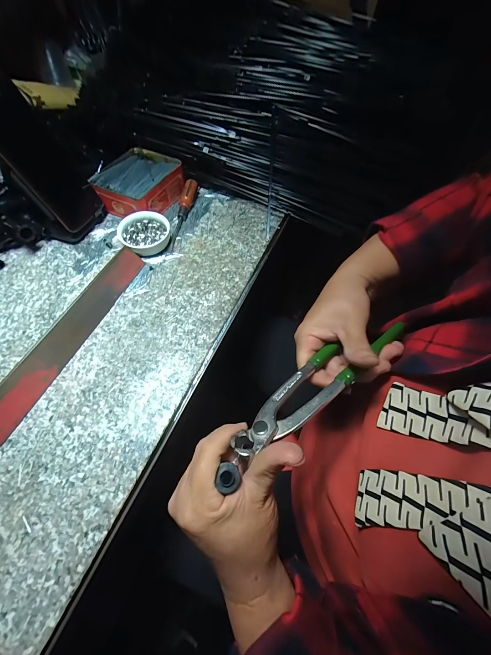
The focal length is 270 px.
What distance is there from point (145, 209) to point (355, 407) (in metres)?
0.394

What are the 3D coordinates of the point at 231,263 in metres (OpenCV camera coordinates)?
(-0.021, -0.094, 0.403)

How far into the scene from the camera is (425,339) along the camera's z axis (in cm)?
23.9

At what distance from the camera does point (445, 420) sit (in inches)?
7.70

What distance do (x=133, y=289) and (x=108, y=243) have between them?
0.339 ft

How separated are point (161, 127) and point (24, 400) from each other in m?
0.425

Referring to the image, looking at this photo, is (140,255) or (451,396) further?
(140,255)

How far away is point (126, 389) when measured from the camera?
29.9cm

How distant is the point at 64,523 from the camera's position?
237 mm

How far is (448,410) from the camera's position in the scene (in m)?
0.195

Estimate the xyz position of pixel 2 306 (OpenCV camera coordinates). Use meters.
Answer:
(-0.310, -0.027, 0.351)

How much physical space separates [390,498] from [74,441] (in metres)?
0.282

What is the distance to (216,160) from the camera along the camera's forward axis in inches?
17.36

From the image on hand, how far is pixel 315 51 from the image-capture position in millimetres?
437

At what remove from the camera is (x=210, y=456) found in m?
0.187

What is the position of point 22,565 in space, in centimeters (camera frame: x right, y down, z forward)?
(-18.1, 19.3, 22.2)

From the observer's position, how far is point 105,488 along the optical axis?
0.251 meters

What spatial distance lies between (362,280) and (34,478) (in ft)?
1.209

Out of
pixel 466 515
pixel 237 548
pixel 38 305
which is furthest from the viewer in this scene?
pixel 38 305

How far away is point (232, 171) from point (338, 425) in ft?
1.349

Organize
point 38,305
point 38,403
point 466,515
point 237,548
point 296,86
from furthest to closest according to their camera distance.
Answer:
point 296,86 > point 38,305 > point 38,403 > point 237,548 > point 466,515

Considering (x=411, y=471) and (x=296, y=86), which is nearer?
(x=411, y=471)

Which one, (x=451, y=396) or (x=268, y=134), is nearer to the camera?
(x=451, y=396)
